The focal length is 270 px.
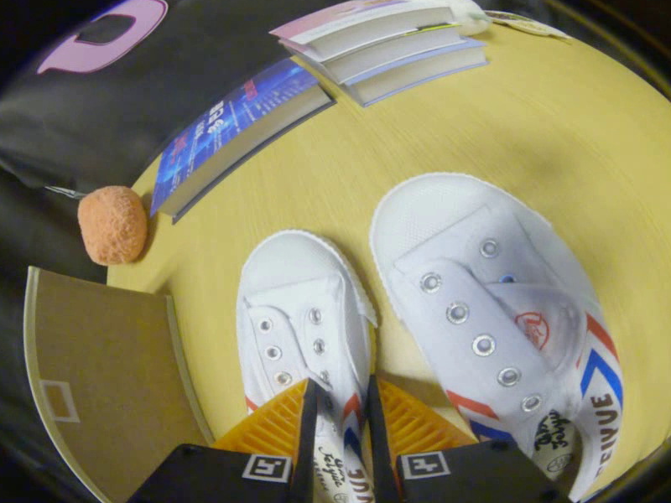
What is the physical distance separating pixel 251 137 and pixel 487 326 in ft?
0.955

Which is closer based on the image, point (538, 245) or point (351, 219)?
point (538, 245)

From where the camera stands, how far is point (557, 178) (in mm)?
136

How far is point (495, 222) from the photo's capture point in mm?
113

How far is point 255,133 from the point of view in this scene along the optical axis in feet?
0.866

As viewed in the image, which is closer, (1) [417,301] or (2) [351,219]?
(1) [417,301]

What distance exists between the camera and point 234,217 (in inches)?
10.27

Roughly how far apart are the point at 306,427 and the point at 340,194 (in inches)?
7.07

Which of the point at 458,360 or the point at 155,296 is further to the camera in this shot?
the point at 155,296

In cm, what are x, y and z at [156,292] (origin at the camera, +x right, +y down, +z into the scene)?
(-23.0, 5.3, 29.5)

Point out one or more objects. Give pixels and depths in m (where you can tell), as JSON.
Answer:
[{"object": "yellow table", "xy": [607, 161]}, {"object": "blue-covered book", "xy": [237, 131], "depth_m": 0.258}, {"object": "storage box", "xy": [104, 369]}]

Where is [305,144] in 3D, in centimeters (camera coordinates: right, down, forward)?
(-3.0, -12.2, 25.2)

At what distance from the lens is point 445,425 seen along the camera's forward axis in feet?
0.260

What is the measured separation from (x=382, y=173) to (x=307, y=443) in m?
0.197

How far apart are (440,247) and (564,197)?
0.355ft

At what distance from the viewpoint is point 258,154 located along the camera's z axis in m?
0.284

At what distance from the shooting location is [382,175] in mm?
198

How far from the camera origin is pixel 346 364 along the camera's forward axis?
121mm
